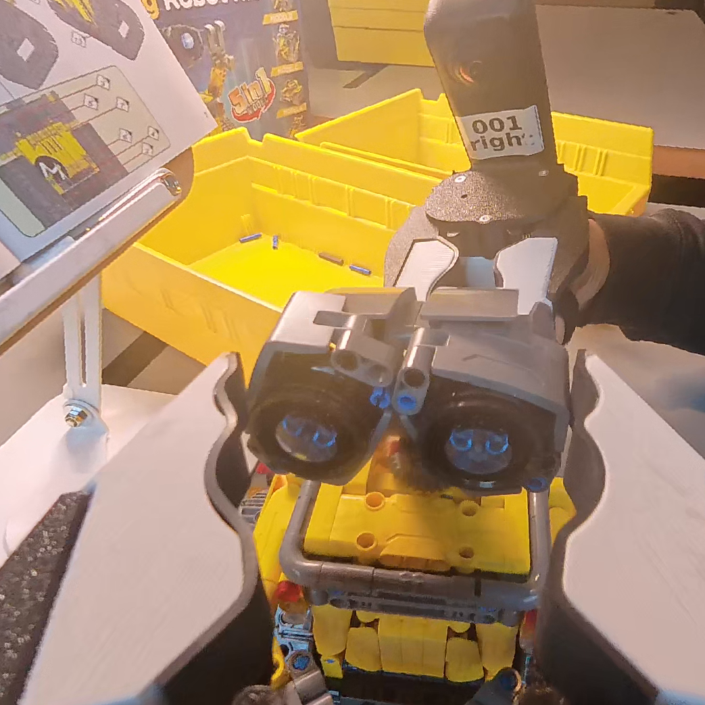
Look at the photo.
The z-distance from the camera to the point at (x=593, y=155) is 0.572m.
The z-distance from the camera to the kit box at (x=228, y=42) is 0.602m.
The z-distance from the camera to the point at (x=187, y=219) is 0.558m.
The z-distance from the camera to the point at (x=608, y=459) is 0.090m.
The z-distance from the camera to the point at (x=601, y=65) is 0.957m.
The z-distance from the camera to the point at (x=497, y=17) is 0.226m.
